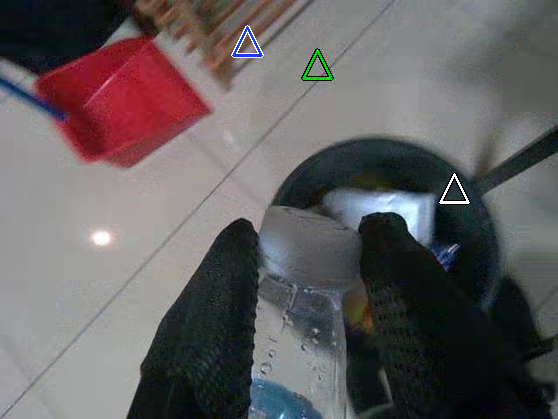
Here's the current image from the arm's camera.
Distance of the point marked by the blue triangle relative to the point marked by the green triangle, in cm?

14.7 centimetres

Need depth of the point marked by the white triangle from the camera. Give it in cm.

41.9 centimetres

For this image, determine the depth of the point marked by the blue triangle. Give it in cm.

67.0 centimetres

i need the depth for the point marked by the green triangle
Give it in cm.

71.1 centimetres

